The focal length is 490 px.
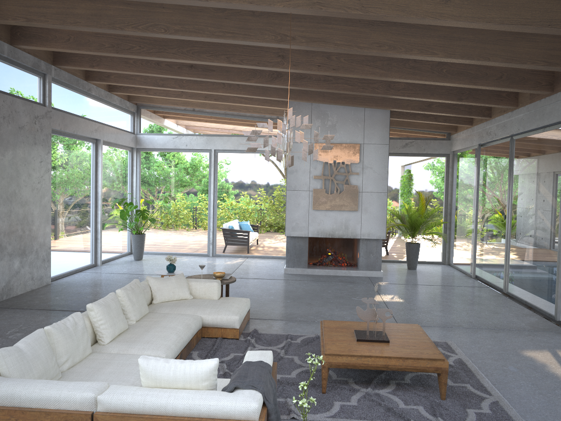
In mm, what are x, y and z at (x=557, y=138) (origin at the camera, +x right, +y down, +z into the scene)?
(3899, -1014, 6840)

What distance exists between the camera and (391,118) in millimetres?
10209

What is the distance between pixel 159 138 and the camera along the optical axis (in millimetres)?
12174

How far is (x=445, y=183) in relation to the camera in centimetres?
1175

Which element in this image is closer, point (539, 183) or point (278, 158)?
point (278, 158)

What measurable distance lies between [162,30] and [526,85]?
4878mm

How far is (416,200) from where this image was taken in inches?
467

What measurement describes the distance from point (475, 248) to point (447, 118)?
8.99 ft

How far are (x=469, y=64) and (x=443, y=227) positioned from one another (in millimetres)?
5805

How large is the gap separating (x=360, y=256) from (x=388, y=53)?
518 centimetres

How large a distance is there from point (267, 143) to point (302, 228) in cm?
565

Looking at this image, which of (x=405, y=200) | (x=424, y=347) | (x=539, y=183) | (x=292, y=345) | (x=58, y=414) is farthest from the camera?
(x=405, y=200)

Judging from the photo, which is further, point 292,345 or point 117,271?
point 117,271

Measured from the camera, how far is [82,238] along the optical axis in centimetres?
979

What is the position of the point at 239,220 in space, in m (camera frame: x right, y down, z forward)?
(-1.02, 0.25, 12.18)

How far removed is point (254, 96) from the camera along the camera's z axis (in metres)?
9.27

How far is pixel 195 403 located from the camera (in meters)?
2.76

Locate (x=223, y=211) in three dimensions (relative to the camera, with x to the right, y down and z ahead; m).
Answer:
(-1.42, 0.03, 12.20)

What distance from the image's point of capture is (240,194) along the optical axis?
479 inches

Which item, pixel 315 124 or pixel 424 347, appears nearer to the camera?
pixel 424 347

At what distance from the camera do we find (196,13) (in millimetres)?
5765

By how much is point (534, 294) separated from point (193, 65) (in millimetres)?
6532

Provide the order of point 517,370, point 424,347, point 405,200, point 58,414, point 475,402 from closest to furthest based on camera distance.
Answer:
point 58,414 → point 475,402 → point 424,347 → point 517,370 → point 405,200
